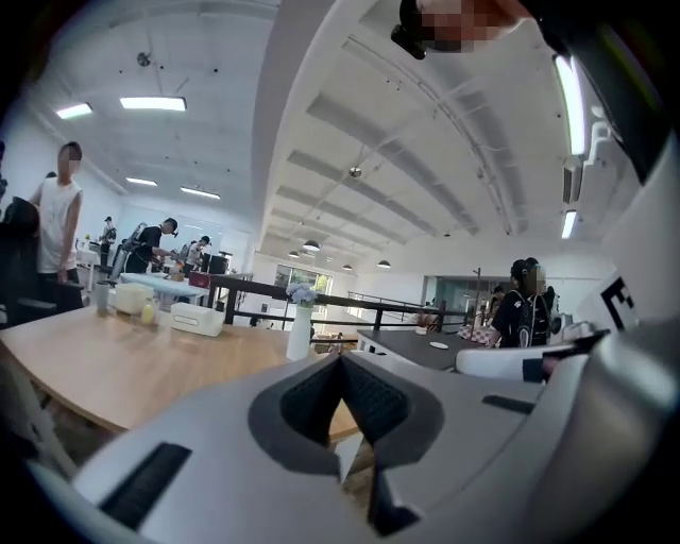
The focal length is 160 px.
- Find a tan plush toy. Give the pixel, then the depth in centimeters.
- not in the image
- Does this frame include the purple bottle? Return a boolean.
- false
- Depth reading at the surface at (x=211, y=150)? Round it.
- 277 cm
